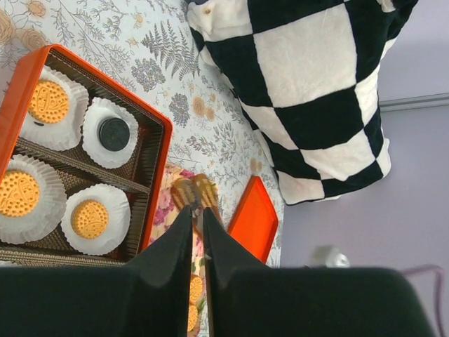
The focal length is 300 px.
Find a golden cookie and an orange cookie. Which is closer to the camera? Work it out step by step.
Golden cookie: pixel (18, 193), depth ≈ 31.1 cm
Orange cookie: pixel (90, 213), depth ≈ 38.0 cm
Comparison: 31.1 < 38.0
Answer: golden cookie
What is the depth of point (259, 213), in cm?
80.9
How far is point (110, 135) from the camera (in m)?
0.413
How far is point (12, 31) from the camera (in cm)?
32.4
